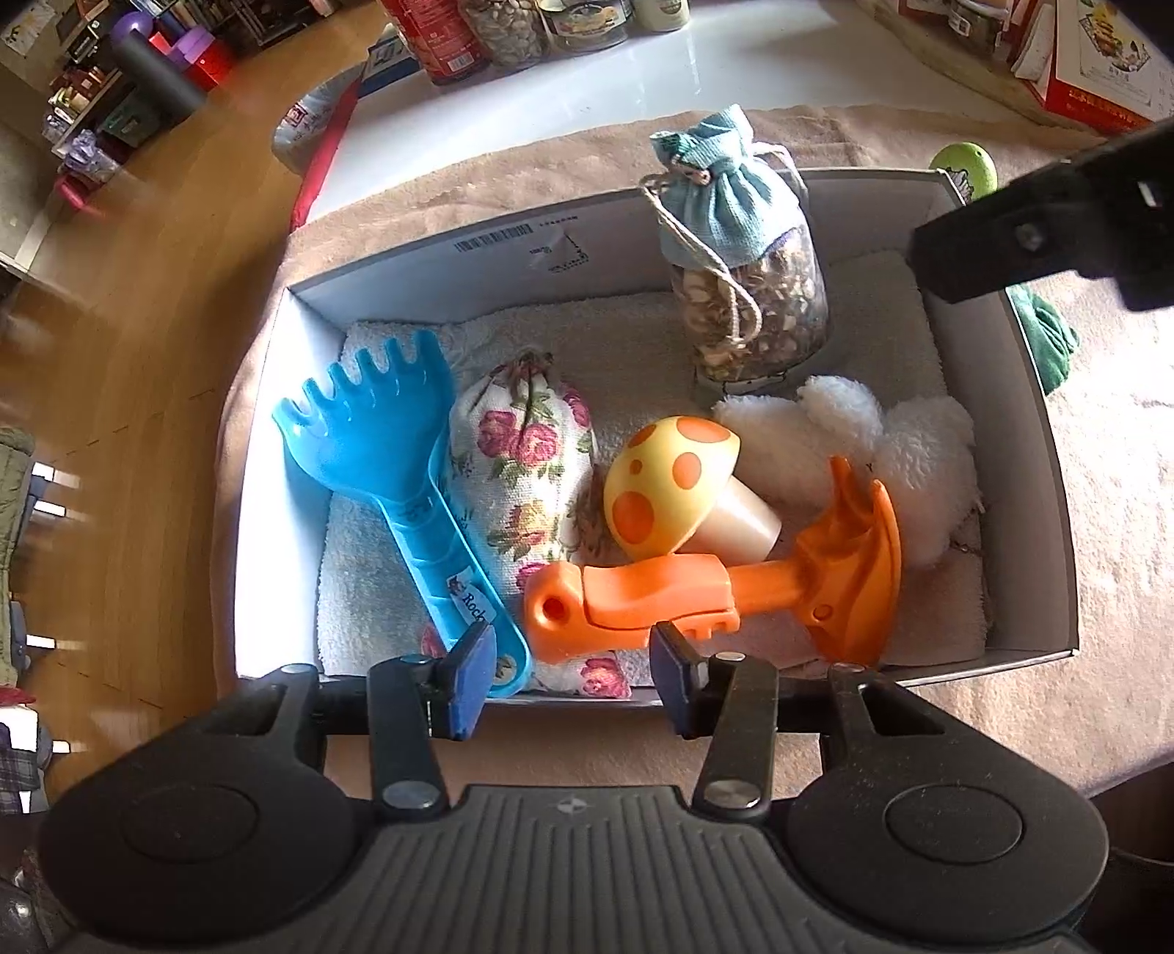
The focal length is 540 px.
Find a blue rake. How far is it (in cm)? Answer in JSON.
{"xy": [382, 439], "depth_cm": 24.7}
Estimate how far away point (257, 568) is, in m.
0.220
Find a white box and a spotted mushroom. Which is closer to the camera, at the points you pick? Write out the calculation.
White box: at (513, 243), depth ≈ 24.1 cm
Spotted mushroom: at (668, 483), depth ≈ 19.3 cm
Comparison: 19.3 < 24.1
Answer: spotted mushroom
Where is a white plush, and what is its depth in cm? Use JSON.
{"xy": [880, 439], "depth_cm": 18.5}
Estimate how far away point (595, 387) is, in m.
0.265
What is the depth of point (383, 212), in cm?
39.1
